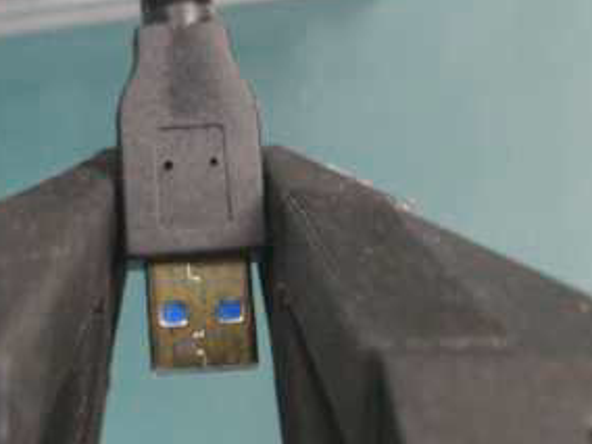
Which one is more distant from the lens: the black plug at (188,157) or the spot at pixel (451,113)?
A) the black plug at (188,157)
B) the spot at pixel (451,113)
B) the spot at pixel (451,113)
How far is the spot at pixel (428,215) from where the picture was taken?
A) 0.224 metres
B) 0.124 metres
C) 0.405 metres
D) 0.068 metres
A) 0.224 metres
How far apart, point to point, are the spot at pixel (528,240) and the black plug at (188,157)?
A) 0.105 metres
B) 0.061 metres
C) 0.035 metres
A) 0.105 metres
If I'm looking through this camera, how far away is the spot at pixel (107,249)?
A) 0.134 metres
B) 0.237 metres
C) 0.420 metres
A) 0.134 metres
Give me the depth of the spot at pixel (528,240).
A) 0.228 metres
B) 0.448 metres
A) 0.228 metres
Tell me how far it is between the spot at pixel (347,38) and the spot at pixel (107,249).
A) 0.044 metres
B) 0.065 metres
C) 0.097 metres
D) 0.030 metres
C) 0.097 metres
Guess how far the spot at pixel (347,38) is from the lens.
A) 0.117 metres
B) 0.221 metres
B) 0.221 metres
